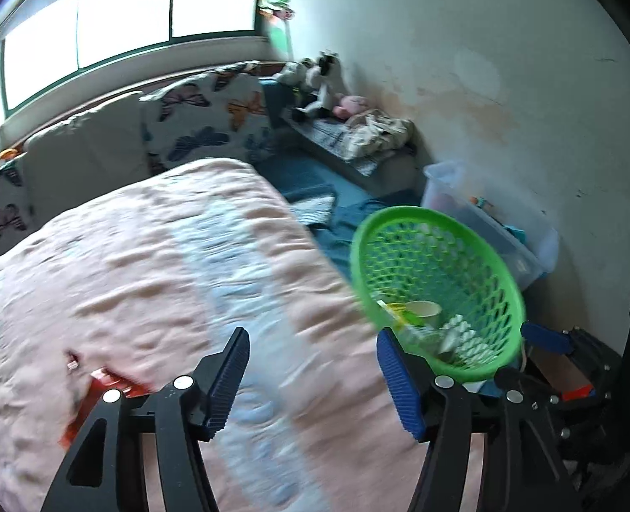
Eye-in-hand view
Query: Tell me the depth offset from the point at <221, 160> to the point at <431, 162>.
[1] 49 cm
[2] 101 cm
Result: [1] 49 cm
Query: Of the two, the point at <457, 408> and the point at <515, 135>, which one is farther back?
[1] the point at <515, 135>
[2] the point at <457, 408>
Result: [1] the point at <515, 135>
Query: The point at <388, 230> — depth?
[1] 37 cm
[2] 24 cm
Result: [1] 37 cm
